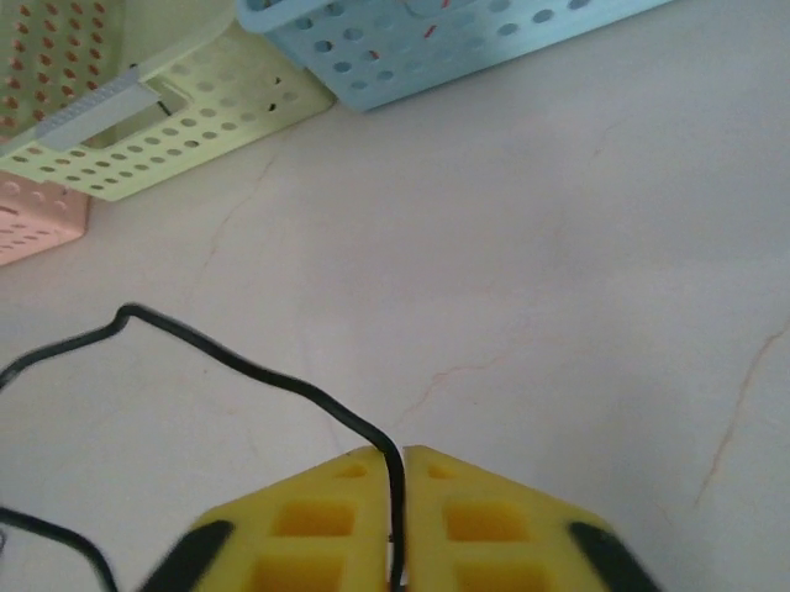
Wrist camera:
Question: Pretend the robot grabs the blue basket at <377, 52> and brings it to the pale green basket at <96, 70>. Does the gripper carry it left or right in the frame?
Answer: Left.

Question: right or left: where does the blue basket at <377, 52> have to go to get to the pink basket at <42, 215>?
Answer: Left.

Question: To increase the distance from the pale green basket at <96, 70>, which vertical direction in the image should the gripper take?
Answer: Down.

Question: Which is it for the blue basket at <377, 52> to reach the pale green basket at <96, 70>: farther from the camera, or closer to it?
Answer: Farther.

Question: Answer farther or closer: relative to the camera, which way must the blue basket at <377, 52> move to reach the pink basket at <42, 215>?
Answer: Farther.

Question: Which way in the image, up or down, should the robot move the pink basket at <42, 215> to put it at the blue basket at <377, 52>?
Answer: Up.

